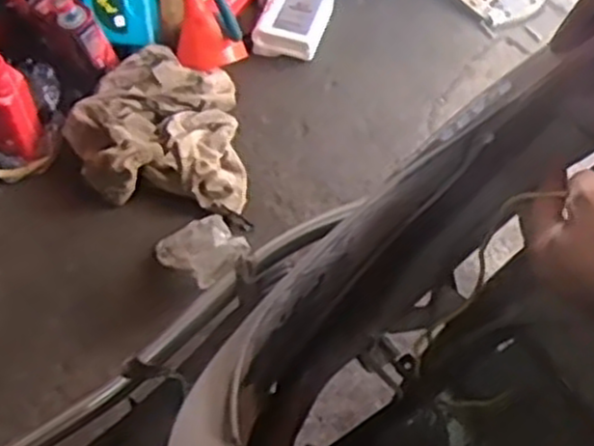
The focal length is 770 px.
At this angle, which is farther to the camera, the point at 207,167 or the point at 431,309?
the point at 207,167

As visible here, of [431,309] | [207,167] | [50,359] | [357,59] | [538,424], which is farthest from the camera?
[357,59]

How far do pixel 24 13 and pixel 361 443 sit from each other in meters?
0.970

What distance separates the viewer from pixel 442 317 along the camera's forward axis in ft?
2.005

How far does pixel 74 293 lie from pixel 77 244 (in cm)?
8.3

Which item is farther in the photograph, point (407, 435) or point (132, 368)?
point (407, 435)

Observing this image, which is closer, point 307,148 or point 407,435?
point 407,435

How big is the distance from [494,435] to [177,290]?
58.1 cm

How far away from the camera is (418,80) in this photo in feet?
4.694

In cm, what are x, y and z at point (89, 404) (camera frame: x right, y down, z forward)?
(-18.0, 15.7, 67.3)

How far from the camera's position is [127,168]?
1.189 m

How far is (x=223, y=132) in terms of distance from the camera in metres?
1.289

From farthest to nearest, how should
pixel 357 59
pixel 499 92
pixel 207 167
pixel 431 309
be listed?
pixel 357 59 > pixel 207 167 > pixel 431 309 > pixel 499 92

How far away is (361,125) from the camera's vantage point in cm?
136.0

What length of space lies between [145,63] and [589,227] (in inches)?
39.01

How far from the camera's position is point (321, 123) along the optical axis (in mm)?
1349

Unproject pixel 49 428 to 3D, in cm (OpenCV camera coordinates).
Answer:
(-20.9, 17.3, 65.8)

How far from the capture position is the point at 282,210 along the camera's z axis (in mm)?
1254

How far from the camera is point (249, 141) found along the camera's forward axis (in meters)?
1.311

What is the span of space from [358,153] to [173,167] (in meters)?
0.315

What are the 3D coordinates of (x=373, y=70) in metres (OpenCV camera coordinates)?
(0.143, -0.283, 1.435)

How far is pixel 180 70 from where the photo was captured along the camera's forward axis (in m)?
1.278

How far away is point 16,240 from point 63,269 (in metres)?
0.101
